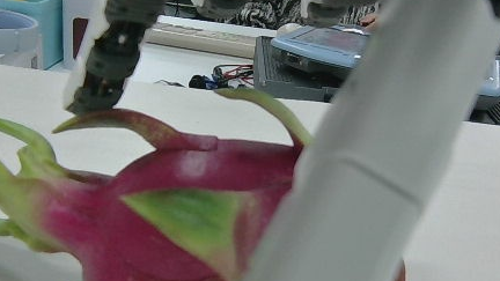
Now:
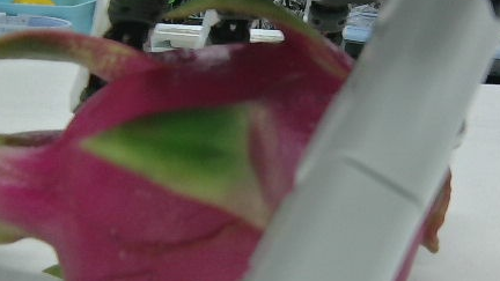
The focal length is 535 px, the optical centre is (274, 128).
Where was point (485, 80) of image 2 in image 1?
hidden
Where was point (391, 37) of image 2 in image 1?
on the gripper
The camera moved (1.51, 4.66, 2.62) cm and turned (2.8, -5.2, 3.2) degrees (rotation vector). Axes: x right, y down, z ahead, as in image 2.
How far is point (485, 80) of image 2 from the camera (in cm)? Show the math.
Match in image 1: hidden, so can't triangulate
Estimated depth ≈ 60.0 cm
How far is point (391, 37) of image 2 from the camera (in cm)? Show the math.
Match in image 1: it moves with the camera, so can't triangulate
Estimated depth ≈ 7.0 cm
